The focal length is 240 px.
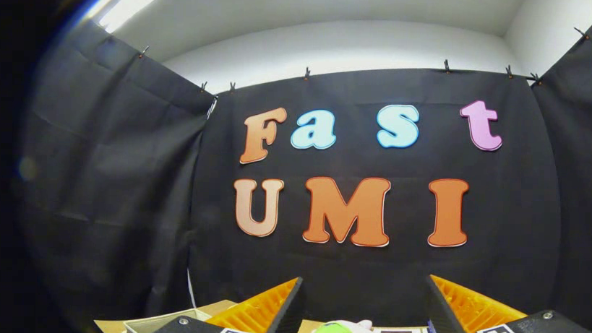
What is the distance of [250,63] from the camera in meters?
2.28

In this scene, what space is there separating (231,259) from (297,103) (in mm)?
1028

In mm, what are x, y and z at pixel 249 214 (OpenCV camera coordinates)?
(-238, 261, 1143)

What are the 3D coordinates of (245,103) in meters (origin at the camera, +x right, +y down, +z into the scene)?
(-0.363, -0.480, 1.544)

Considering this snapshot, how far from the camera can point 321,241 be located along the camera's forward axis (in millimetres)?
936

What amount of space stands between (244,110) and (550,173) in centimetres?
174.2

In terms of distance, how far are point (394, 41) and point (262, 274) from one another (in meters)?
2.37

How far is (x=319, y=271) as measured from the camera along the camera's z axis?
88.6 cm

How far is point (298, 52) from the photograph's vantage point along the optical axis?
2123 mm

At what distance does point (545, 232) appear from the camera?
1.672 feet

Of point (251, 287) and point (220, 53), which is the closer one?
point (251, 287)

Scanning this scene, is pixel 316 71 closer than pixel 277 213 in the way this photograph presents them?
No

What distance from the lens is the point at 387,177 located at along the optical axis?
0.94m

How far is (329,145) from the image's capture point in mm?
1118

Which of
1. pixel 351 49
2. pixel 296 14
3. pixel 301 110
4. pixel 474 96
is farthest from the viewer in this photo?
pixel 296 14

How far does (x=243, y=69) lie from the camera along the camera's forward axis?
2.27m

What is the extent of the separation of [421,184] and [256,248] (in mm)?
820

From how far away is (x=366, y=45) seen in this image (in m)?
1.91

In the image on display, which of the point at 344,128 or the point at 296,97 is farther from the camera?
the point at 296,97

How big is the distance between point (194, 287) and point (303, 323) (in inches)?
28.17

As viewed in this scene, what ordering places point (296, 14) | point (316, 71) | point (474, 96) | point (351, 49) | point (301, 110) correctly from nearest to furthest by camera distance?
point (474, 96), point (301, 110), point (316, 71), point (351, 49), point (296, 14)

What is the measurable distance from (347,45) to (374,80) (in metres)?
1.11

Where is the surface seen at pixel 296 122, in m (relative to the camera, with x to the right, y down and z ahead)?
(-0.008, -0.272, 1.275)
